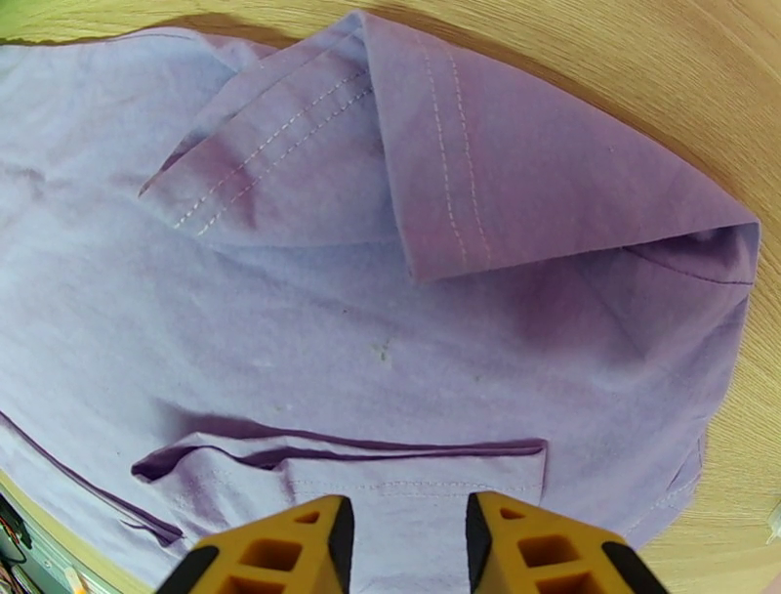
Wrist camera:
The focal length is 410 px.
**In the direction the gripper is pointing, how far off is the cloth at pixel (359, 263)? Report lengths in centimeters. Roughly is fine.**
6 centimeters

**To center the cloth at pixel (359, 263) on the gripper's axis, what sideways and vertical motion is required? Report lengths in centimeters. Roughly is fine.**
2 centimeters left, 4 centimeters up

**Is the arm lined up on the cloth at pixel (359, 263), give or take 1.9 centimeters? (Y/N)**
N

